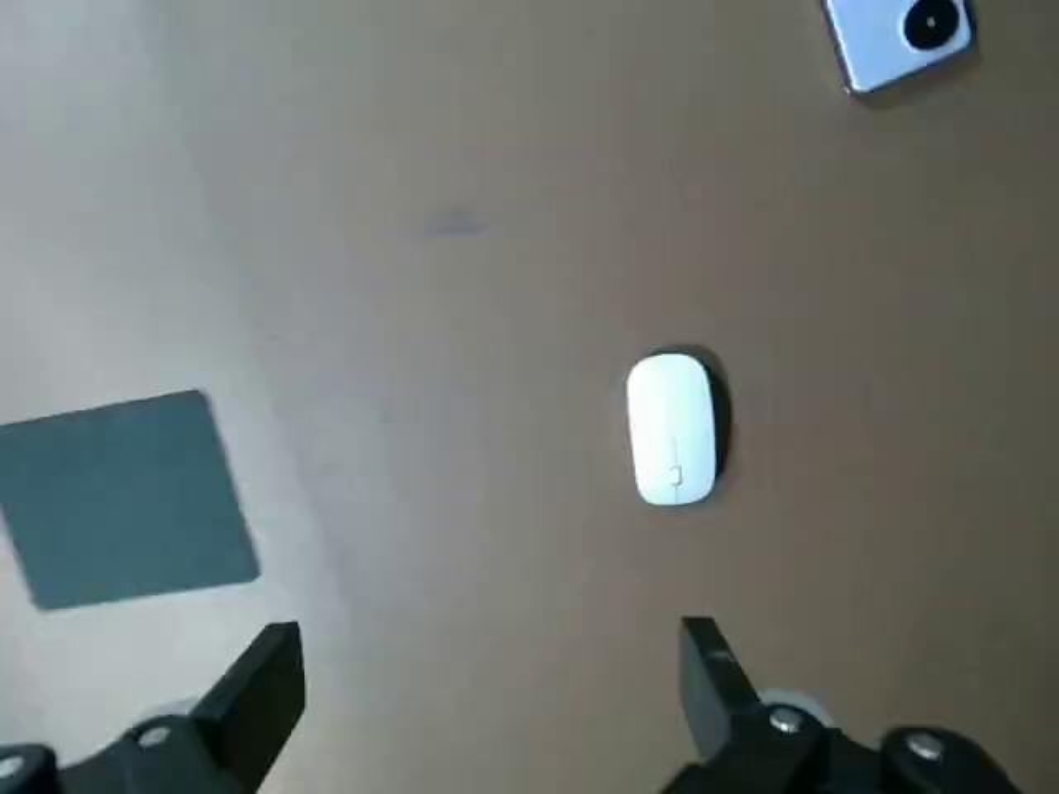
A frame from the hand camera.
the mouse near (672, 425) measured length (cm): 11.4
